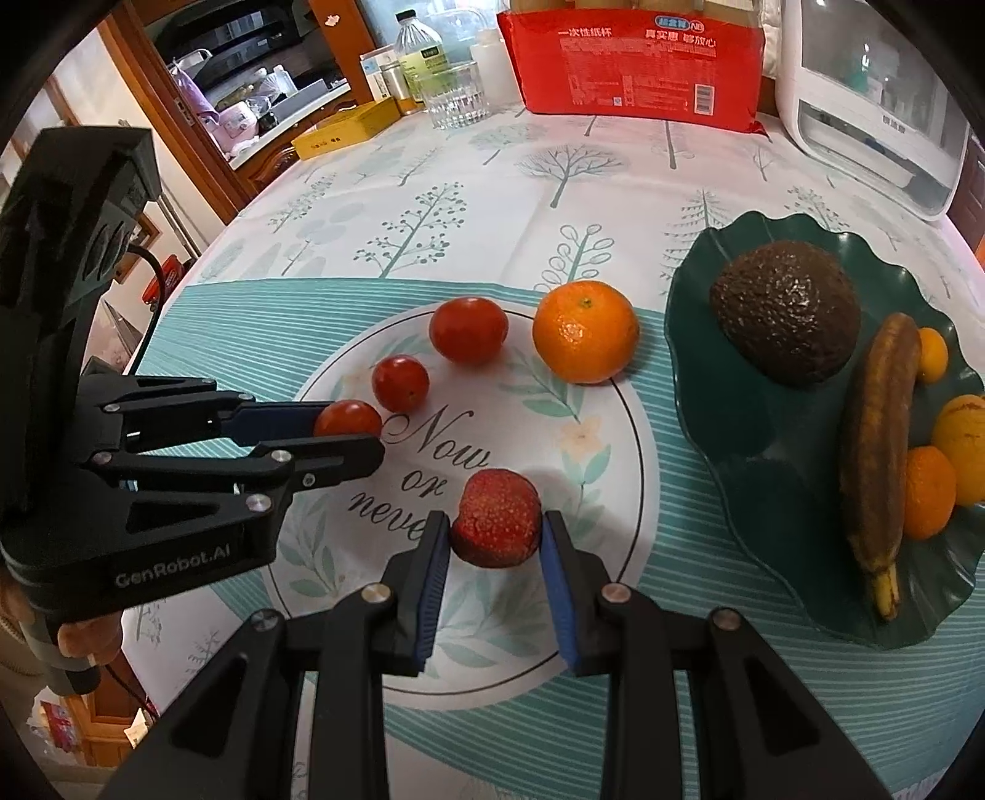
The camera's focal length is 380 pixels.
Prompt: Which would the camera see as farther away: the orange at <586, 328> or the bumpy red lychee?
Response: The orange.

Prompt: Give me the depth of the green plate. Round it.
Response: Approx. 12 cm.

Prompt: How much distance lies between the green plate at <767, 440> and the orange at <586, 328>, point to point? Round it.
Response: Approx. 9 cm.

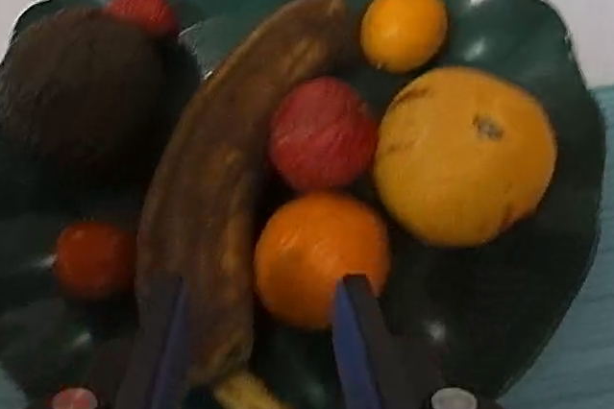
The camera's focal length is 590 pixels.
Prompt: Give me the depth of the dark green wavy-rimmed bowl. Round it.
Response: Approx. 16 cm.

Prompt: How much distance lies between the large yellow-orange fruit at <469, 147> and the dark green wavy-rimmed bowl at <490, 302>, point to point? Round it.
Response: Approx. 5 cm.

